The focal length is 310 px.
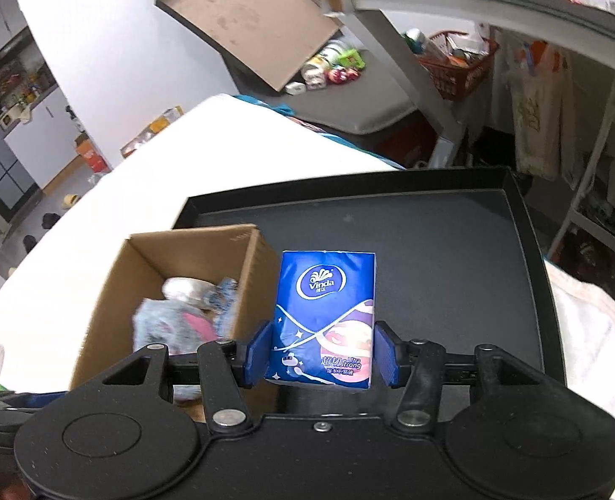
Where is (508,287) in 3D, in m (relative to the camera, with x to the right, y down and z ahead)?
(0.177, 0.033, 0.235)

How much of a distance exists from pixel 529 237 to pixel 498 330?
0.300 ft

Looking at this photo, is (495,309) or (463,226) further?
(463,226)

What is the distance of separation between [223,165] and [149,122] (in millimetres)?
1160

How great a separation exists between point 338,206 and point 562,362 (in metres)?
0.27

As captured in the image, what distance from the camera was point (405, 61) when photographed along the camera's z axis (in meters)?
0.37

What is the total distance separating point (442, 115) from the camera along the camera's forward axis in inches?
19.88

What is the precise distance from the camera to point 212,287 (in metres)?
0.29

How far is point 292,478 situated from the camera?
0.136 feet

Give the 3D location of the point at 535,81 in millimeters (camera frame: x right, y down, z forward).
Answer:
(371, -281, 361)

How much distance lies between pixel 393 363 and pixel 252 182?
0.36 m

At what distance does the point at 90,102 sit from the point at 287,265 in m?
1.53

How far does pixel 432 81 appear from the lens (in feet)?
1.49

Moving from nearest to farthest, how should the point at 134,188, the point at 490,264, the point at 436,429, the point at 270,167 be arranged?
1. the point at 436,429
2. the point at 490,264
3. the point at 270,167
4. the point at 134,188

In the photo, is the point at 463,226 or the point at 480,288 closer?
the point at 480,288

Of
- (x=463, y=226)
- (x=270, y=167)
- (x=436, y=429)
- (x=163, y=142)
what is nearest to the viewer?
(x=436, y=429)

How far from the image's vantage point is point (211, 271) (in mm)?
282

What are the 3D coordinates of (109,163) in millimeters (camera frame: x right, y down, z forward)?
(-979, -428, 1290)

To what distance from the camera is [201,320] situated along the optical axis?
0.25 m

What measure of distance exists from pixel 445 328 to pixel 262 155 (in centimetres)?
35.0

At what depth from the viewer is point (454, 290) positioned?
25.1 cm

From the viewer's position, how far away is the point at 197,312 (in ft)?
0.83

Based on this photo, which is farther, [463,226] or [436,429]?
[463,226]
